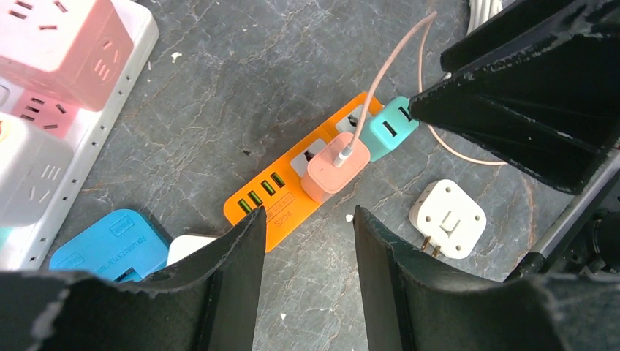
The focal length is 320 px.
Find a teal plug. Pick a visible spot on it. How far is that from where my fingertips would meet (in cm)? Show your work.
Where the fingertips would meet: at (310, 215), depth ≈ 14.9 cm
Teal plug: at (386, 131), depth ≈ 21.8 cm
Ahead = object depth − fingertip depth = 21.8 − 14.9 = 6.9 cm
Right of the fingertips ≈ 5.1 cm
Down from the fingertips ≈ -5.0 cm
Straight-line distance = √(ahead² + right² + down²) = √(6.9² + 5.1² + (-5.0)²) = 9.9 cm
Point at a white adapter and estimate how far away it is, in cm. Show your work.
Position in the image: (446, 215)
Edge pixels: (419, 197), (472, 249)
Apparent size = √((472 − 419)² + (249 − 197)²) = 74 px
True size ≈ 6.9 cm
Depth = focal length × true size ÷ apparent size = 320 × 6.9 ÷ 74 = 29.8 cm
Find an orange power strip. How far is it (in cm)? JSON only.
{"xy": [274, 191], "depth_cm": 23.7}
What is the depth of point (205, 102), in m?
0.266
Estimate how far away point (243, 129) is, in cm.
27.1
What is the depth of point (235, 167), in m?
0.263
